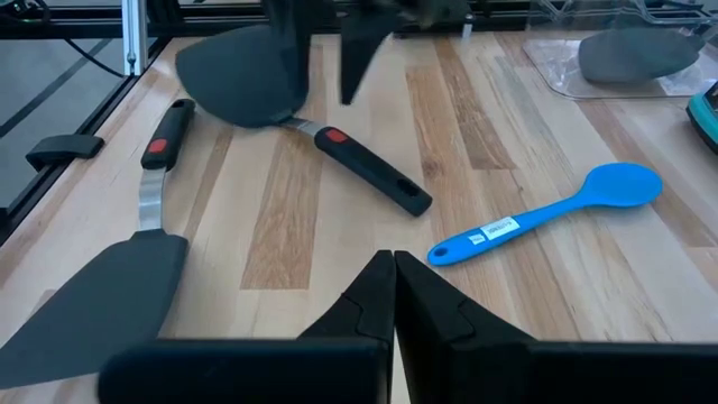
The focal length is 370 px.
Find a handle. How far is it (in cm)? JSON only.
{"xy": [160, 155], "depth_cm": 29.2}
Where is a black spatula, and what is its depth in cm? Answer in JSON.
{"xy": [103, 314], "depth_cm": 19.7}
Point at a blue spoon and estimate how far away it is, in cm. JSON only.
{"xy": [622, 185], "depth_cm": 28.2}
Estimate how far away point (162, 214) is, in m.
0.277
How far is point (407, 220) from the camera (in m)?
0.278
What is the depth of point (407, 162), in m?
0.324
